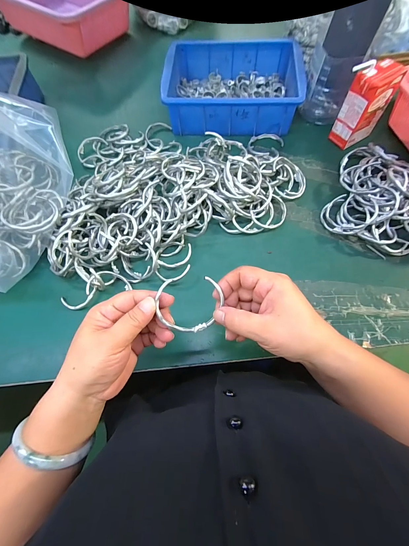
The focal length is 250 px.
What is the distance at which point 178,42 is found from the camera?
47.1cm

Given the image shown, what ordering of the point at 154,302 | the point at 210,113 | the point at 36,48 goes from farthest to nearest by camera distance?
the point at 36,48, the point at 210,113, the point at 154,302

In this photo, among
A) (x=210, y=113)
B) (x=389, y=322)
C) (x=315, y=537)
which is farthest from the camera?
(x=210, y=113)

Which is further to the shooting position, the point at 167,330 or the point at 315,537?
the point at 167,330

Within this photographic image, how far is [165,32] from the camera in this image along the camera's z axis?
60.0cm

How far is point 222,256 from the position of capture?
38.0cm

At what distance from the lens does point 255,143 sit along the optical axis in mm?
466

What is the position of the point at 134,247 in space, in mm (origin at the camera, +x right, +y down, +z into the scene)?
(-107, -40, 379)

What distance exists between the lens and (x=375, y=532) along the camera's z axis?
126mm

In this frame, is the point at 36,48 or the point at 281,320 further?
the point at 36,48

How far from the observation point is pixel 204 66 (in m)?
0.502

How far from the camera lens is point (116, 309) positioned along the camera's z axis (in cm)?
23.6

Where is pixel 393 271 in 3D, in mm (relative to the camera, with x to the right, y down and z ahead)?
(274, -3, 357)

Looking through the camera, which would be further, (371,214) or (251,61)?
(251,61)

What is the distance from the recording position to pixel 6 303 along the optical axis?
14.01 inches

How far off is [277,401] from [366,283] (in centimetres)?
24.0

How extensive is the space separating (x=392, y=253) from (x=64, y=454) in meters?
0.460

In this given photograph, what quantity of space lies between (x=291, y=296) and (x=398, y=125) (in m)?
0.434

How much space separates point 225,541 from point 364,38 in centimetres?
60.5

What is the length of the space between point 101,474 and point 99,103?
2.137 ft

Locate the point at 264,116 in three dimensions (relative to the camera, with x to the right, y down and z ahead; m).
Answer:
(0.105, -0.275, 0.435)

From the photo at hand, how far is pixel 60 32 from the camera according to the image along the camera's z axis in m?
0.523

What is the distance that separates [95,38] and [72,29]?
61 mm
